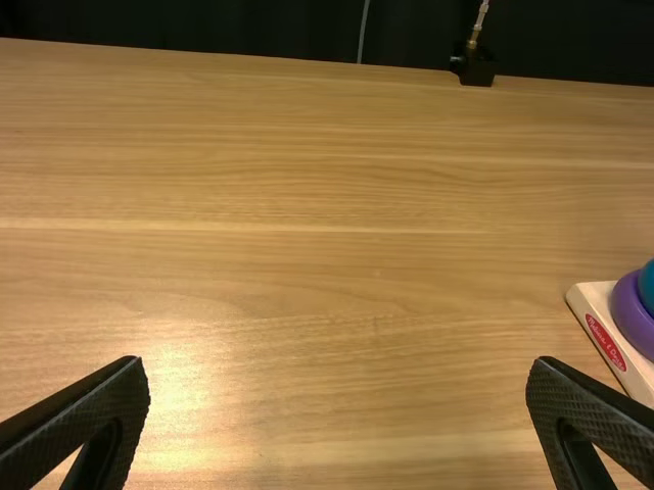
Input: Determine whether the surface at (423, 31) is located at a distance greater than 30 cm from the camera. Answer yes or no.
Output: Yes
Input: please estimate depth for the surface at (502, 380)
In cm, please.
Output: 23.3 cm
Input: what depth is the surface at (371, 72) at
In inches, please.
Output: 21.7 in
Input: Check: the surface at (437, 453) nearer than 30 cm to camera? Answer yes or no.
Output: Yes
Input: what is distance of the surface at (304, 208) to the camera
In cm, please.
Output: 32.7 cm
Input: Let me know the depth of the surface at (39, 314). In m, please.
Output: 0.233 m
